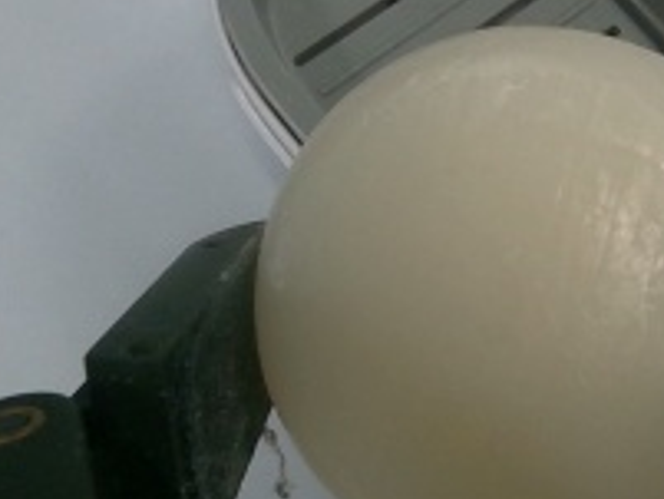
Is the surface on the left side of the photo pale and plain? Yes, it's pale and plain.
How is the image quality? The image is somewhat blurry and dimly lit, with a soft shine on the right.
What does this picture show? A large, smooth, cream-coloured rounded object is seen close up against a dark gripper finger, with a grey slotted round item behind it on a pale surface.
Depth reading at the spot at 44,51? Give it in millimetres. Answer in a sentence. The estimated depth of the spot at 44,51 from the camera is 209 mm.
